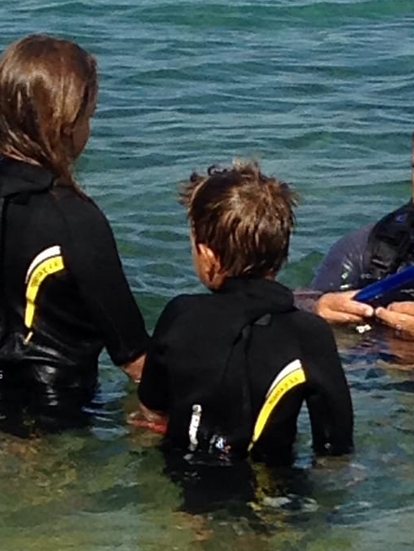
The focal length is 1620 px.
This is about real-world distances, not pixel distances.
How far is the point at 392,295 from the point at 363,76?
5149 mm

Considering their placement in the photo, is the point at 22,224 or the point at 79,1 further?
the point at 79,1

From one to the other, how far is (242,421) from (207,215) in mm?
630

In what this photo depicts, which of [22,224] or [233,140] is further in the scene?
[233,140]

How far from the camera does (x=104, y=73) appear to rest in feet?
36.7

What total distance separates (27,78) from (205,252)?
2.35ft

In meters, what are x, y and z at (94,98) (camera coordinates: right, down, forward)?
(-0.33, -0.52, 4.74)

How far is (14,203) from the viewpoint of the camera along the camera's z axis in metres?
4.79

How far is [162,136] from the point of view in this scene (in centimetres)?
977

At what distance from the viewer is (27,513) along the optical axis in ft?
16.0

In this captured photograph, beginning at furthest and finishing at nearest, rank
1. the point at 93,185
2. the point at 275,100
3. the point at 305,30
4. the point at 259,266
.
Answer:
the point at 305,30
the point at 275,100
the point at 93,185
the point at 259,266

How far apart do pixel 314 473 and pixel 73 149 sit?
1233mm

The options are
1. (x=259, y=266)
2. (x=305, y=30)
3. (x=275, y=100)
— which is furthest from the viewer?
(x=305, y=30)

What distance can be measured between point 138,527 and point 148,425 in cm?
42

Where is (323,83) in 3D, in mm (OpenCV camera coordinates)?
(789, -1306, 11019)

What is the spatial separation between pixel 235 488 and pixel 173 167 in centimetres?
463

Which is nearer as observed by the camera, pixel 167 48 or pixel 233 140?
pixel 233 140

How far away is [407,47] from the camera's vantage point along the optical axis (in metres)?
12.1

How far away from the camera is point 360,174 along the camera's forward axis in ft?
30.2

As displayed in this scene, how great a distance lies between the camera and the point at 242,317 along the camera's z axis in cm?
455

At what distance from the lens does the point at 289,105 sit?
10.5 meters

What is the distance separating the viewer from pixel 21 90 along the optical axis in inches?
183

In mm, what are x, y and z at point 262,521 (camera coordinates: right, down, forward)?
(163, 723, 4735)
